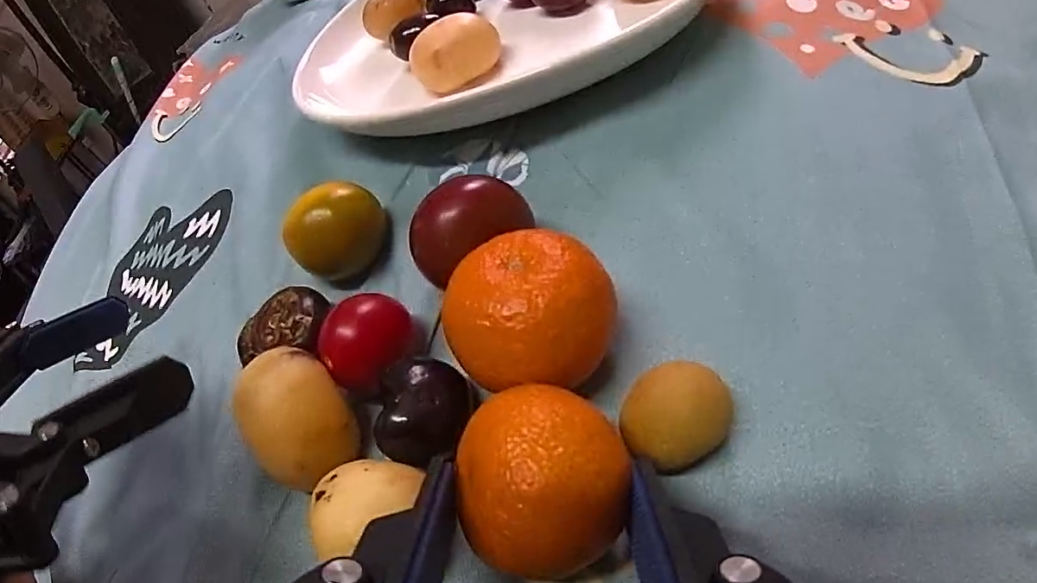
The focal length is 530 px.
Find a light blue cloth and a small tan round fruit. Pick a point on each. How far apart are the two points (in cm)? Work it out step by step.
Light blue cloth: at (937, 293), depth ≈ 12.5 cm
Small tan round fruit: at (677, 410), depth ≈ 11.8 cm
Difference in the image plane ≈ 9.1 cm
Depth difference = 12.5 - 11.8 = 0.7 cm
Total distance = sqrt(difference in the image plane^2 + depth difference^2) = sqrt(9.1^2 + 0.7^2) = 9.1 cm
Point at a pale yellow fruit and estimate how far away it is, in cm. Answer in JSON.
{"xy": [360, 491], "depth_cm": 11.7}
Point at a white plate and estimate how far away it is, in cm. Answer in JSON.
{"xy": [351, 82], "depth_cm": 27.8}
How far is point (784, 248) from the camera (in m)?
0.151
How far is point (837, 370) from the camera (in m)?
0.127
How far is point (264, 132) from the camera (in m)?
0.309
